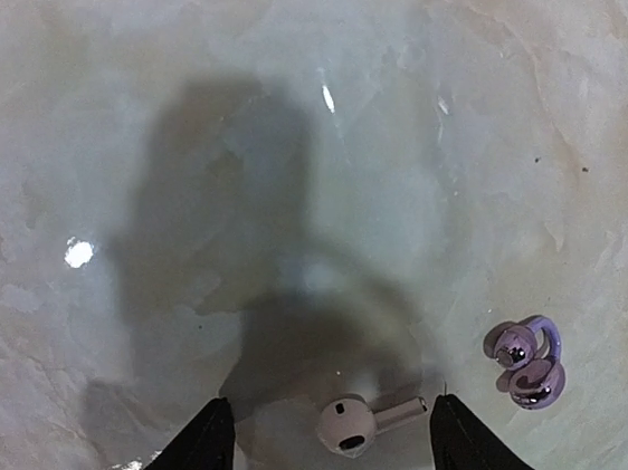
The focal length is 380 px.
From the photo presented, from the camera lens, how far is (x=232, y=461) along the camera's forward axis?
9.4 centimetres

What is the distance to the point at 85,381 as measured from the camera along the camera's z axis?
91mm

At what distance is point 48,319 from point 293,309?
6.8 cm

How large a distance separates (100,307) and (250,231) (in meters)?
0.04

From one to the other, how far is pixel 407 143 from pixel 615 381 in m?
0.14

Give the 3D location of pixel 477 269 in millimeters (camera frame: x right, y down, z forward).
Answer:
(44, 10, 97)

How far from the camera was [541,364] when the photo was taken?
0.10 meters

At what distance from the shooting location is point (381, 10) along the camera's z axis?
0.08 m

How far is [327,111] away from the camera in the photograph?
8.3 centimetres

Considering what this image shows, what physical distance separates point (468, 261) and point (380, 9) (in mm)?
68

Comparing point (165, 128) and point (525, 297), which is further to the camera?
point (525, 297)

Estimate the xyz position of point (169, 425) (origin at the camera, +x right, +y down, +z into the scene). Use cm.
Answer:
(-4.2, 5.6, 9.7)

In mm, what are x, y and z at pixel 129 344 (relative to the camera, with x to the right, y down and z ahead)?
(-49, 29, 90)

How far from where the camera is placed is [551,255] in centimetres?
9.9

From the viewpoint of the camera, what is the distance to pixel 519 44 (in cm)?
8.4

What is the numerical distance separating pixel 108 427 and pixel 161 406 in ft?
0.07

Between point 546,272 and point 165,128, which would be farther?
point 546,272

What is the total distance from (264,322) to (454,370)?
58 millimetres

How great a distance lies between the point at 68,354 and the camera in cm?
8.8

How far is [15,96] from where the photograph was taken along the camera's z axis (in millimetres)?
72
